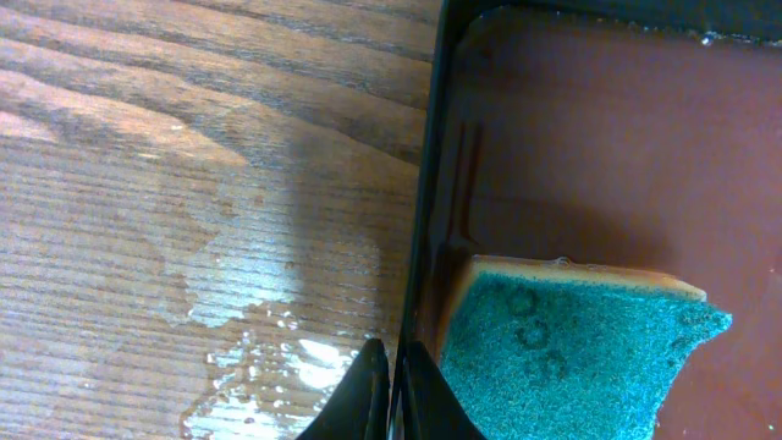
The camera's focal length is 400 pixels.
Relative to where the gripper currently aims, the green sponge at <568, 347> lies 0.043m right and 0.002m up.
